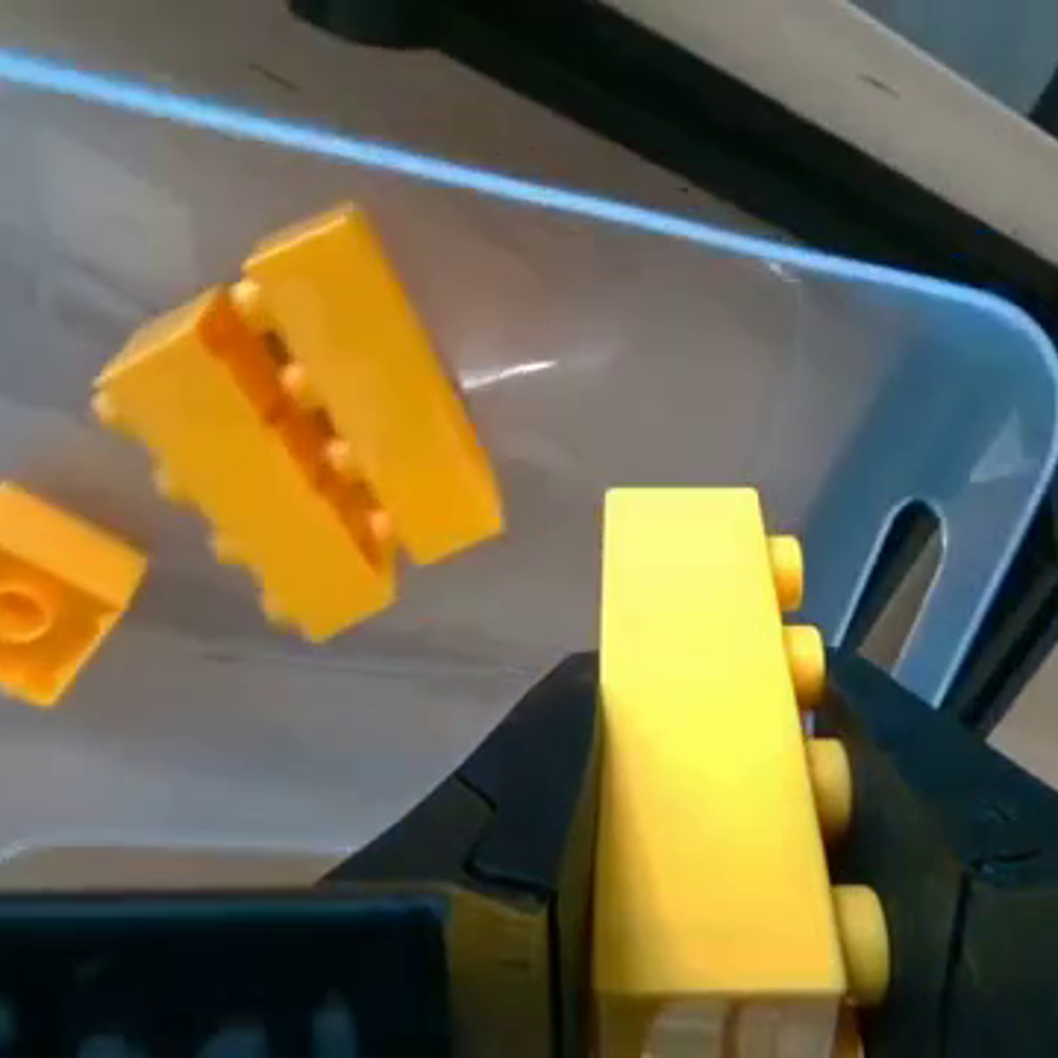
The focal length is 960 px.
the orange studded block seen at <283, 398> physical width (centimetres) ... 5.2
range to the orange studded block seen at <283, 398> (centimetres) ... 17.6
